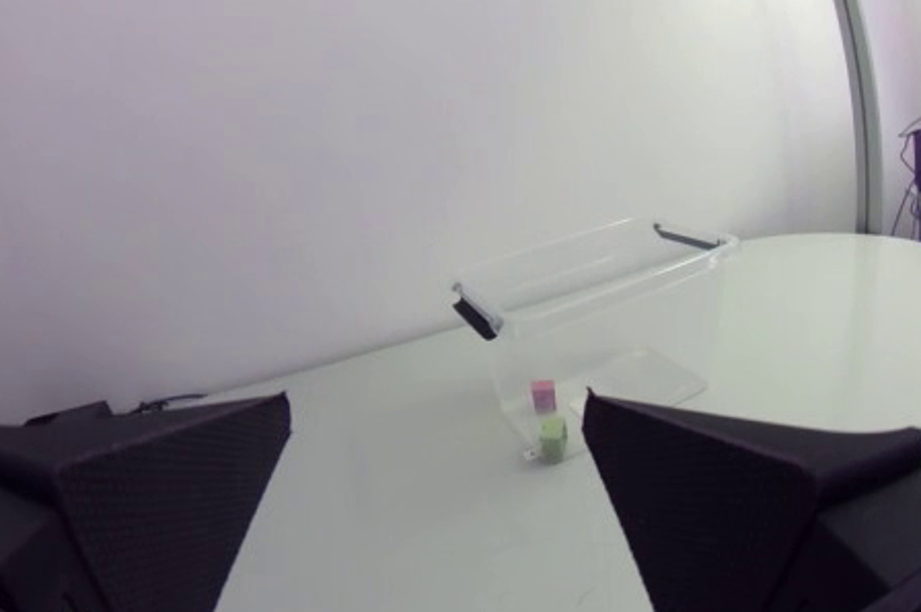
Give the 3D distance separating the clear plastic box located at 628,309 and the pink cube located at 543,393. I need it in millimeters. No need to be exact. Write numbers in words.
One hundred six millimetres.
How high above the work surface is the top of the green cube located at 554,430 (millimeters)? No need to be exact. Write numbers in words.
Fifty-one millimetres.
